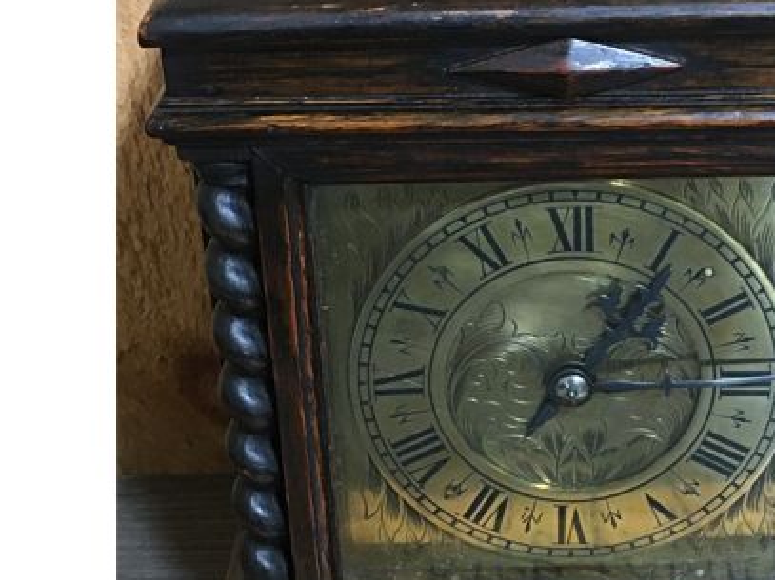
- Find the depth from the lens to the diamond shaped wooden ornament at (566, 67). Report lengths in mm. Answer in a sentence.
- In camera coordinates, the diamond shaped wooden ornament at (566, 67) has a depth of 585mm.
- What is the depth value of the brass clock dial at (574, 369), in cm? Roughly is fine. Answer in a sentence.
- The distance between the lens and the brass clock dial at (574, 369) is 63cm.
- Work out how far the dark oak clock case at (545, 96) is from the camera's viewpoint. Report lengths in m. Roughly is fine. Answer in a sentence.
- The distance between the lens and the dark oak clock case at (545, 96) is 0.59m.
